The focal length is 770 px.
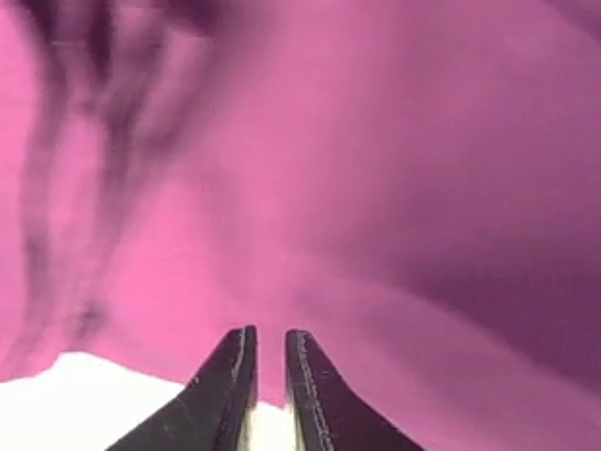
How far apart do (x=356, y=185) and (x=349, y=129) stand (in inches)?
0.49

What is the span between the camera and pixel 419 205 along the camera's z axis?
0.511ft

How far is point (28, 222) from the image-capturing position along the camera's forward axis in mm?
191

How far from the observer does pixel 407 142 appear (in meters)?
0.150

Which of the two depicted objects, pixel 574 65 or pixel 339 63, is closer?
pixel 574 65

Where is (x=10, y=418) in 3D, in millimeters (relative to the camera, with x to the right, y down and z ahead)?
(-164, 109, 423)

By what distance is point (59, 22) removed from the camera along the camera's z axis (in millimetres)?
161

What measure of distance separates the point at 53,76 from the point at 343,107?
6.4 cm

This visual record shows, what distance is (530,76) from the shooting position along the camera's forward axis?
133mm

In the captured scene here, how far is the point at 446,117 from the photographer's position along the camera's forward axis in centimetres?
14.4

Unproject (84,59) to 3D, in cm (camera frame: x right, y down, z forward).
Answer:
(-4.6, -3.5, 16.3)

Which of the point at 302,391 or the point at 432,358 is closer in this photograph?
the point at 302,391

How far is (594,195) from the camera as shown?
0.137 m

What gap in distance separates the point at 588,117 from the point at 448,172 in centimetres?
2.8

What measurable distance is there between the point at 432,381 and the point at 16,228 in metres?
0.111

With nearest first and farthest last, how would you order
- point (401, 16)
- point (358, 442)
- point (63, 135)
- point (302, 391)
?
point (358, 442), point (302, 391), point (401, 16), point (63, 135)

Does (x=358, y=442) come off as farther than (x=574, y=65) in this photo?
No

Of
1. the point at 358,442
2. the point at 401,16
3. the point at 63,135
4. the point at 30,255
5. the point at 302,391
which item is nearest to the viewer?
the point at 358,442

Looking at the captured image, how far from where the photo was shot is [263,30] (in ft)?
0.498

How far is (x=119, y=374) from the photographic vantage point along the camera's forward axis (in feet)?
0.986

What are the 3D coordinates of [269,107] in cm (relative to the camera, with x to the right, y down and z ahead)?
(-0.7, -2.4, 15.9)

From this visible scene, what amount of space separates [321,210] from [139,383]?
6.29 inches

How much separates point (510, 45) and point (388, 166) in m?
0.034
